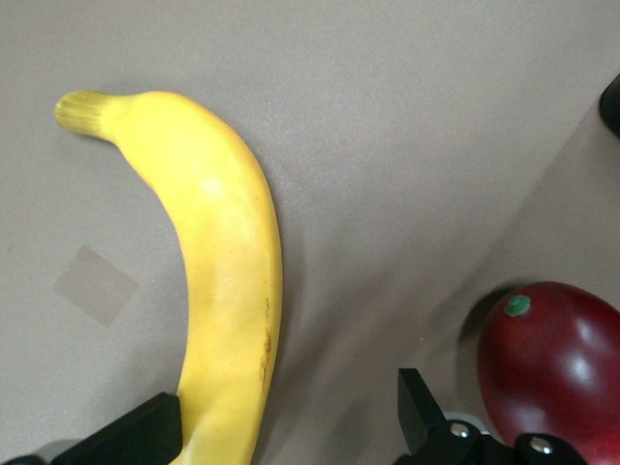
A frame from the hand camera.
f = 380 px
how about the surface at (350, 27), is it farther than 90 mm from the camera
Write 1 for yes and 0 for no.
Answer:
1
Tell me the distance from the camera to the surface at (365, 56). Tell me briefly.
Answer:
Estimated at 163 mm.
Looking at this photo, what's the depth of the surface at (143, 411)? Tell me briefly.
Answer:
Roughly 121 mm from the viewpoint.
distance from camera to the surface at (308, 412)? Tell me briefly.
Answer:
Roughly 164 mm from the viewpoint.
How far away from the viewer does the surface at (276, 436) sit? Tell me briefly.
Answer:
It's roughly 163 mm from the lens.
